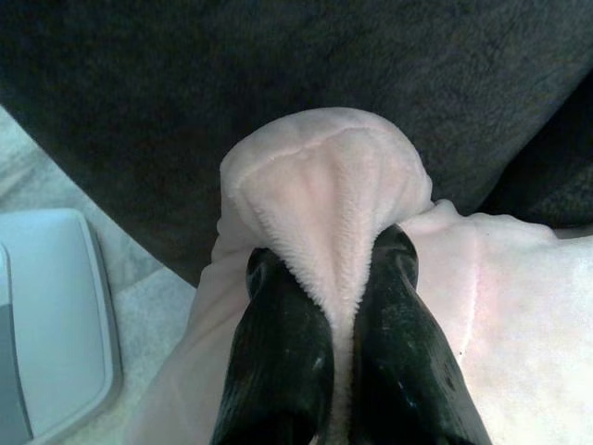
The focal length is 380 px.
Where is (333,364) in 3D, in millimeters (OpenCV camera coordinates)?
(5, 23, 59)

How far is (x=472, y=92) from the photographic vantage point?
0.126m

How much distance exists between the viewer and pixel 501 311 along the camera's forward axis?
0.342 feet

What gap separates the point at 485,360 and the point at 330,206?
65mm

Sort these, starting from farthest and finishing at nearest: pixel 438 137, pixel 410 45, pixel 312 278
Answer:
1. pixel 438 137
2. pixel 410 45
3. pixel 312 278

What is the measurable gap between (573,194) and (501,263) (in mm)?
84

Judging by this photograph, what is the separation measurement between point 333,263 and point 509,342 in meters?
0.068

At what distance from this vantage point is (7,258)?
41.8 cm

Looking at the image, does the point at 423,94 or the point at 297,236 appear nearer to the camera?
the point at 297,236

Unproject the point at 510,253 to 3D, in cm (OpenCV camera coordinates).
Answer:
(6.7, 1.1, 11.7)

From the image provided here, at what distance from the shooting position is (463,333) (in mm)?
97

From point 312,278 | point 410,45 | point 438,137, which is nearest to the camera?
point 312,278

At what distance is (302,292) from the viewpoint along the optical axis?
0.062m

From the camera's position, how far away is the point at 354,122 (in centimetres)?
8.2

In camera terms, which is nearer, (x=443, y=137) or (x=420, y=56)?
(x=420, y=56)

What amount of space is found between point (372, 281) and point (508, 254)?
0.076 m

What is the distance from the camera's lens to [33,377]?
1.084 feet

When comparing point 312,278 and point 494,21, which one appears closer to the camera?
point 312,278

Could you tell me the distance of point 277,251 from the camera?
0.216 ft

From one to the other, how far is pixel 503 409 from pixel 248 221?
79 mm

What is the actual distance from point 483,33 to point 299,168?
8.0cm

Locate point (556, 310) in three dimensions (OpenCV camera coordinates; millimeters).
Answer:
(74, 27, 107)

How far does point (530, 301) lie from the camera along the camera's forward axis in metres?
0.107
